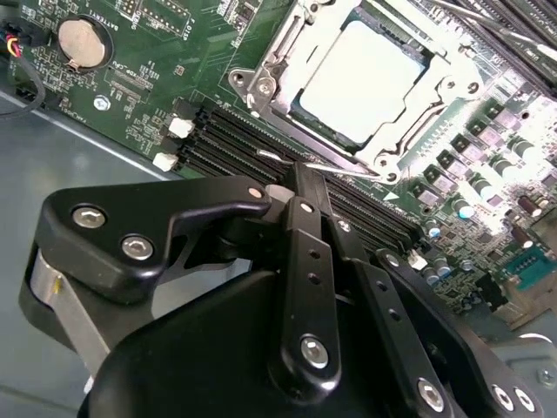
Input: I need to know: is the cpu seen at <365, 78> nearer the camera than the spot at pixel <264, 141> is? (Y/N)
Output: Y
